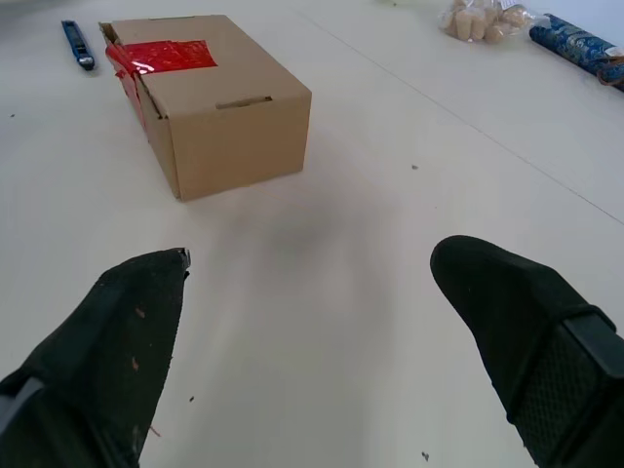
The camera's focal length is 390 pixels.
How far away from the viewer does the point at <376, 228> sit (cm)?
Approx. 23 centimeters.
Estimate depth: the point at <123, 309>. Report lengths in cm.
Approx. 7 centimeters.
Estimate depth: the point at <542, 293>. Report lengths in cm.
Approx. 7 centimeters.
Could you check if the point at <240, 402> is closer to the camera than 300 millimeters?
Yep.
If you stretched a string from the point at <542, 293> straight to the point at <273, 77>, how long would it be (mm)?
Approx. 203 millimeters.
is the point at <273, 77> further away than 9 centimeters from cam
Yep.
